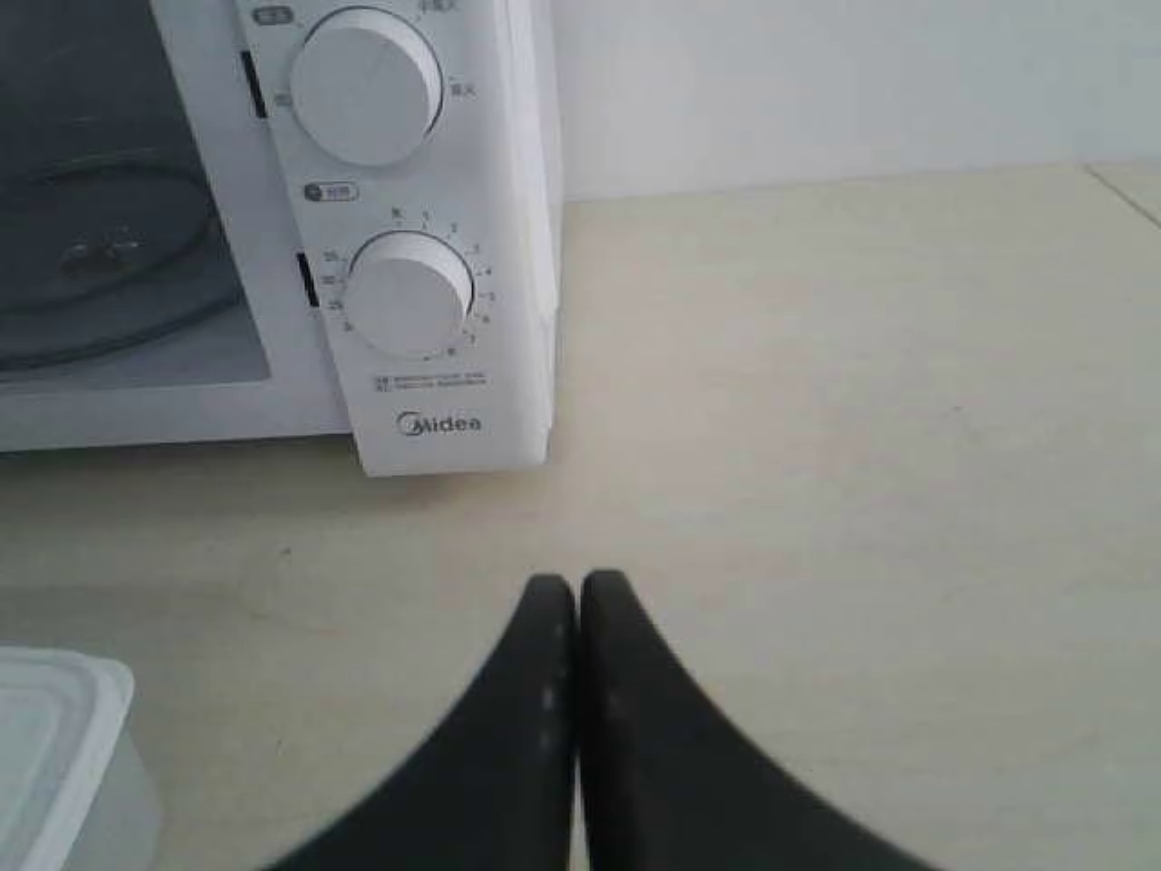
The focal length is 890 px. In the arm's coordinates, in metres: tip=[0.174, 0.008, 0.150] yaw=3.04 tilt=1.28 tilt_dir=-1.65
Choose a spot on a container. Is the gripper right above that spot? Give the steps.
Container: at (55, 752)
Spot straight below the gripper: below the picture
Error right in the picture ≈ -0.148 m
Error up in the picture ≈ 0.061 m
Picture right, in the arm's axes = (cos(yaw), sin(yaw)) = (cos(3.04), sin(3.04)) = (-0.995, 0.101)
Picture up, in the arm's axes = (-sin(yaw), cos(yaw)) = (-0.101, -0.995)
Move = error right · picture right + error up · picture up = -0.148 · (-0.995, 0.101) + 0.061 · (-0.101, -0.995) = (0.141, -0.076) m
Goal = tip + move = (0.174, 0.008) + (0.141, -0.076) = (0.315, -0.068) m
Length of the move = √(0.141² + (-0.076)²) = 0.160 m
Lined up (within 0.02 m)? 0.160 ≥ 0.02, so no
